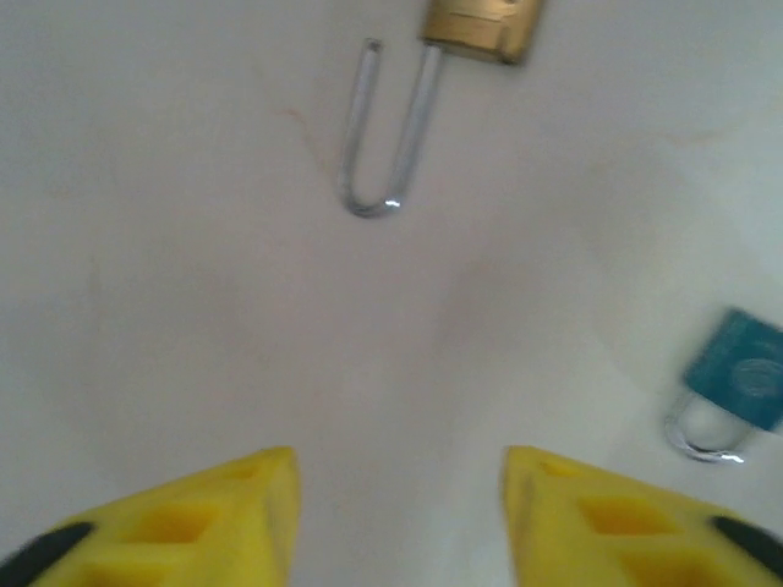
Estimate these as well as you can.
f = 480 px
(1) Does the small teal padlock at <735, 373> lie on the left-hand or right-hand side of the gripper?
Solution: The small teal padlock at <735, 373>? right.
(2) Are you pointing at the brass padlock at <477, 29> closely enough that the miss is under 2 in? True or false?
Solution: false
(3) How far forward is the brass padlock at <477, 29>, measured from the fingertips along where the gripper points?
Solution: Still 7.4 cm.
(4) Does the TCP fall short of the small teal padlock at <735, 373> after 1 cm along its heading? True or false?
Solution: true
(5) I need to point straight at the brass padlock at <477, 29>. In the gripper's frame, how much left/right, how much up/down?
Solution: You'd move 2.0 cm right and 8.0 cm up.
